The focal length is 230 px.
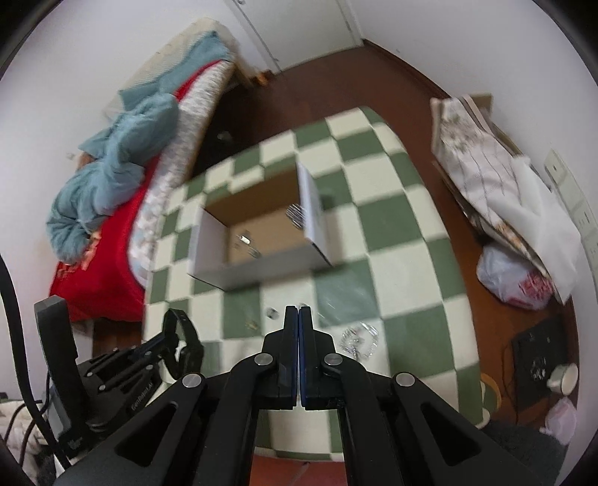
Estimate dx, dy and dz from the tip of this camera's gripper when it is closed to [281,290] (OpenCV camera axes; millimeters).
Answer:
(-23, 14, 185)

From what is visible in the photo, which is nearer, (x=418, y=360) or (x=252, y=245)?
(x=418, y=360)

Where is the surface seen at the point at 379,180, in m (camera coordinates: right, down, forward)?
(0.124, -0.110, 0.319)

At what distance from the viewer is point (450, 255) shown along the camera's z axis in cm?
23.9

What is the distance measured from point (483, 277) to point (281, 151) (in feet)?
2.17

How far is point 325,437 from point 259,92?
228.1 centimetres

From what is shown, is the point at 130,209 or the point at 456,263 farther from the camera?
the point at 130,209

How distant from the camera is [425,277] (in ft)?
0.80

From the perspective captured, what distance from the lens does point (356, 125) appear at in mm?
387

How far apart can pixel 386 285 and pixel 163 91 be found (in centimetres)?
229.4

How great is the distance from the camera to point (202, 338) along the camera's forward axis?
1.102 ft

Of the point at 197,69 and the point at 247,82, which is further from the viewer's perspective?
the point at 247,82

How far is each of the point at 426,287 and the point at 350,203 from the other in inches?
6.27

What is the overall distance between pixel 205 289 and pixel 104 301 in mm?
643

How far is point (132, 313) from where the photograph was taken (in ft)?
2.25

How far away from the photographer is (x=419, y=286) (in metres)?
0.24

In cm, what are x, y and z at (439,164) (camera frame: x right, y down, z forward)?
(49.1, -31.0, 64.2)

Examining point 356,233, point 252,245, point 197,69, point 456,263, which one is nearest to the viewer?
point 456,263

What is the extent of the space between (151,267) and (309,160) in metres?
0.43

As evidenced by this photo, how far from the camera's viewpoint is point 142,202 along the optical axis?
1.924ft

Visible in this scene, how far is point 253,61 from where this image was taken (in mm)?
1606

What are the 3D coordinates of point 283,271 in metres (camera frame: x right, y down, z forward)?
(-0.019, 0.023, 0.306)

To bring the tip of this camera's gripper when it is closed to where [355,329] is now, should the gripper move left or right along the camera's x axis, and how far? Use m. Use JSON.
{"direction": "right", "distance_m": 0.067}

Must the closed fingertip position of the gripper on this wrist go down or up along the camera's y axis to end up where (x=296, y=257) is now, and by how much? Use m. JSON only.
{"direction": "up", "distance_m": 0.033}

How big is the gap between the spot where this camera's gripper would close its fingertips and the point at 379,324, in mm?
156

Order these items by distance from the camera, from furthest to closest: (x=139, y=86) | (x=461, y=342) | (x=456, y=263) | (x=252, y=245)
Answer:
(x=139, y=86)
(x=252, y=245)
(x=456, y=263)
(x=461, y=342)

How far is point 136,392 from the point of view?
0.12m
